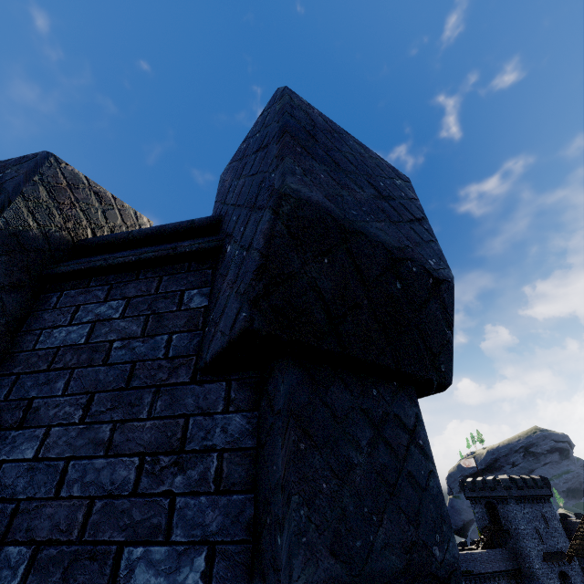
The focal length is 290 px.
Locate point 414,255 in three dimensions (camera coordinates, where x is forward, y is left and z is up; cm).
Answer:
(174, -73, 21)

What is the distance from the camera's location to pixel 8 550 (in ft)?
3.89

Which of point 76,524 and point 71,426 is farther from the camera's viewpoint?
point 71,426

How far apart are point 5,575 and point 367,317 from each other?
181 centimetres

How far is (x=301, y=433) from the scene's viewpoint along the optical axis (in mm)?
1115

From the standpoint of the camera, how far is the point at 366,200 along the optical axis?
1.75m

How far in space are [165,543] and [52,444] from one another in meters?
0.78

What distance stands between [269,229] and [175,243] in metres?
1.17

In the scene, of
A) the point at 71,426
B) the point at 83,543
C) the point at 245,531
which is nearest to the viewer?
the point at 245,531

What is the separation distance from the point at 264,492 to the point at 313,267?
90 cm

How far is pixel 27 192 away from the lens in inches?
82.0

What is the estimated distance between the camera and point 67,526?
1193 millimetres

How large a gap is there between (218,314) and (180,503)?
31.0 inches

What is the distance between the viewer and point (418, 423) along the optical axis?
4.99 ft

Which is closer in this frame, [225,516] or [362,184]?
[225,516]

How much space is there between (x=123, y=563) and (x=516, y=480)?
75461mm

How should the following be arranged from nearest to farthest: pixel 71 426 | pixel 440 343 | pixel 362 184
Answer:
pixel 71 426, pixel 440 343, pixel 362 184

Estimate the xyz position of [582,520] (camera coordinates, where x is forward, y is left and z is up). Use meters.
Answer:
(23.94, -23.83, -18.74)

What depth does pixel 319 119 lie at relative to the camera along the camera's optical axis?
2.01 metres

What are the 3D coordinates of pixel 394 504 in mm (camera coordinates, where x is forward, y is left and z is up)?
(1189, -418, -864)

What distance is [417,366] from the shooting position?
1578 millimetres

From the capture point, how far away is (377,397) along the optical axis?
1448 mm

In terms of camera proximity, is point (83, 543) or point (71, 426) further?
point (71, 426)
